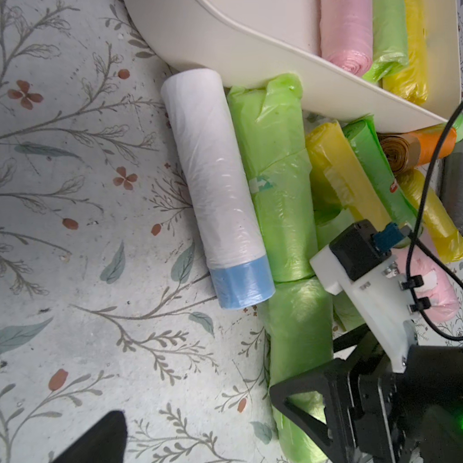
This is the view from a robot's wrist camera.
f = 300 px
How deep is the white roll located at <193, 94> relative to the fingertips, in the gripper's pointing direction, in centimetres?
14.4

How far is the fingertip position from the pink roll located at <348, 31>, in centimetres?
31.7

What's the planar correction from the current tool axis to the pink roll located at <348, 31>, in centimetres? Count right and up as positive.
(7.2, 13.6)

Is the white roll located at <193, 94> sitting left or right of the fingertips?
left

